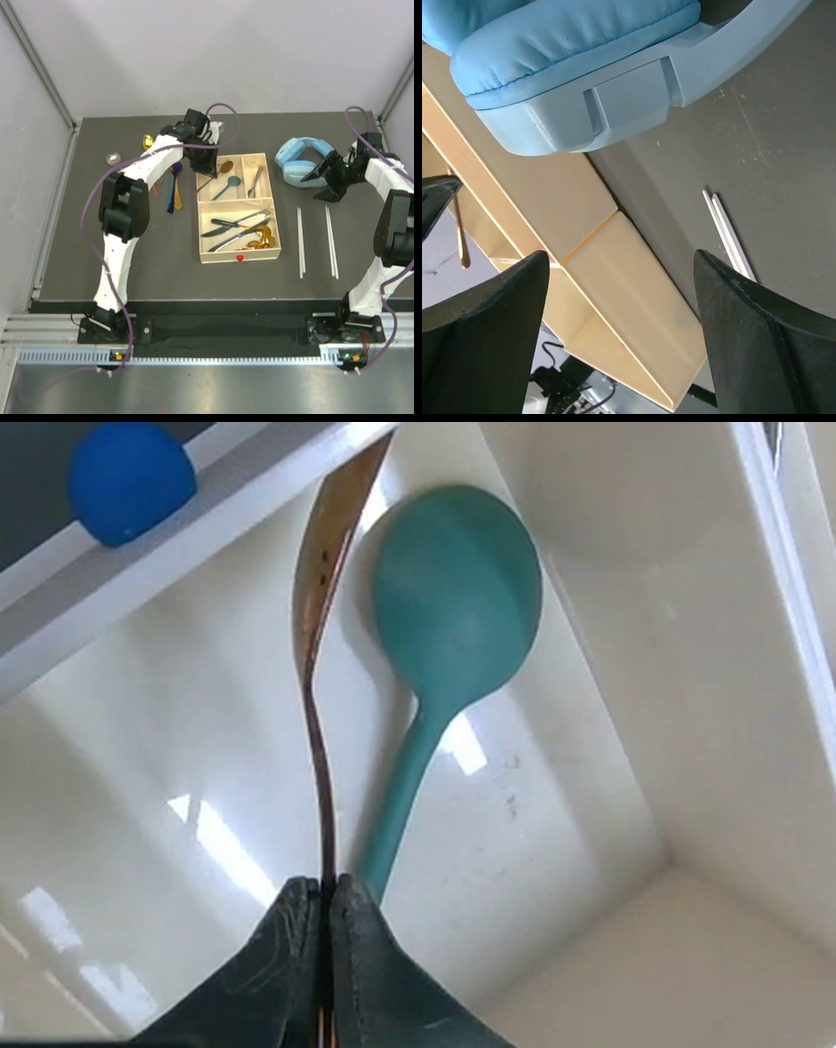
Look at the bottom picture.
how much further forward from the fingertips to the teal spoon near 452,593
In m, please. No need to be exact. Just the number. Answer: 0.06
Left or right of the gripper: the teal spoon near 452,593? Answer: right
